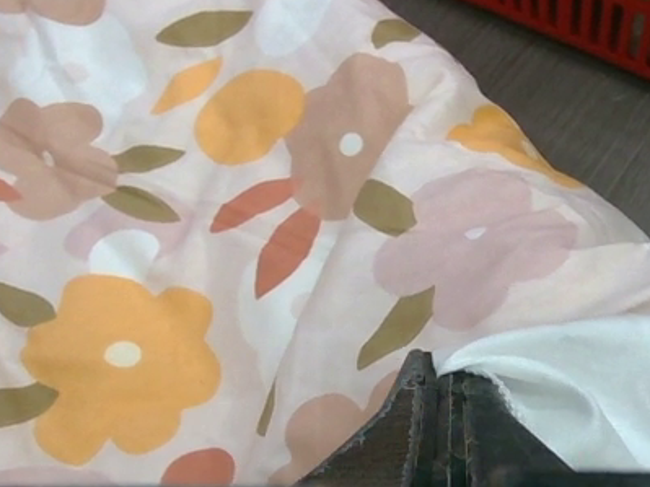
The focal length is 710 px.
In the actual world, pixel (412, 473) is how far from pixel (478, 126)?
Around 7.3 in.
Need to know the nearer one: pixel (121, 450) or pixel (228, 62).
Pixel (121, 450) is closest.
For this image, determine the depth of pixel (199, 137).
About 12.5 in.
please estimate depth for pixel (412, 473)
About 3.2 in from the camera.
Which of the two, pixel (525, 18) or pixel (220, 394), is further from the camera?
Probably pixel (525, 18).
Estimate how far from the lens pixel (478, 126) is.
Somewhere near 9.8 in.
